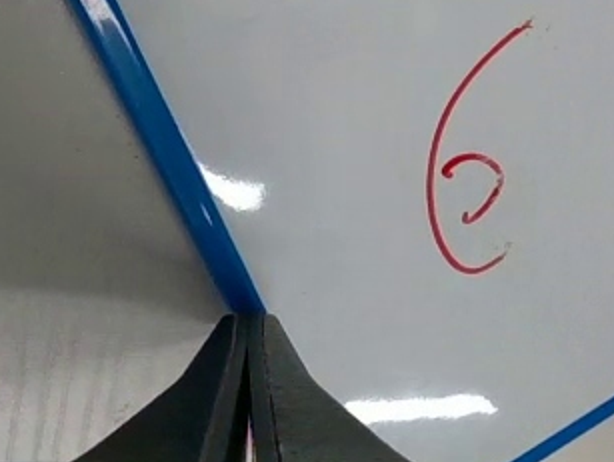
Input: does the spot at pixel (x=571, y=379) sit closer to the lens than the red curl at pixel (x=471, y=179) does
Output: no
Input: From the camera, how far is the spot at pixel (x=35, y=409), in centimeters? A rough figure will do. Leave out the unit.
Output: 14
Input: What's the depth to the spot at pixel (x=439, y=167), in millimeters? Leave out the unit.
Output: 155
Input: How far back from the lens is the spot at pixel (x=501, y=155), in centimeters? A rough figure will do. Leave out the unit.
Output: 16
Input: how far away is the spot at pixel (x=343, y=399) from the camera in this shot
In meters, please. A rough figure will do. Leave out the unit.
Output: 0.17
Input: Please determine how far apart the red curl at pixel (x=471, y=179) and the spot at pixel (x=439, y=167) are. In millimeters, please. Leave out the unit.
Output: 9
